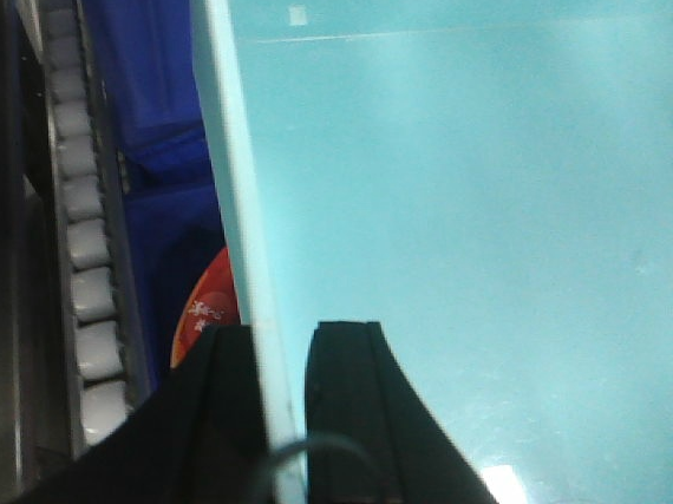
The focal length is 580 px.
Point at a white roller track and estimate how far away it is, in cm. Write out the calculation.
Position in the image: (83, 256)
Endpoints: (63, 193), (101, 189)
Span in the image = sqrt((101 - 63)**2 + (193 - 189)**2) = 38 px
Physical span ~ 2.7 cm
Depth = focal length * physical span / span in the image = 580 * 2.7 / 38 = 41.2 cm
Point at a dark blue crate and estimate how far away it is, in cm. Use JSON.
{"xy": [154, 115], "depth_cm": 46.1}
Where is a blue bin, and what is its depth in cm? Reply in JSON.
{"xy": [449, 174], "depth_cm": 22.8}
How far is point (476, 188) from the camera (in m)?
0.228
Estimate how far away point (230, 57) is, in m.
0.131
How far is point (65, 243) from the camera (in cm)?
40.0
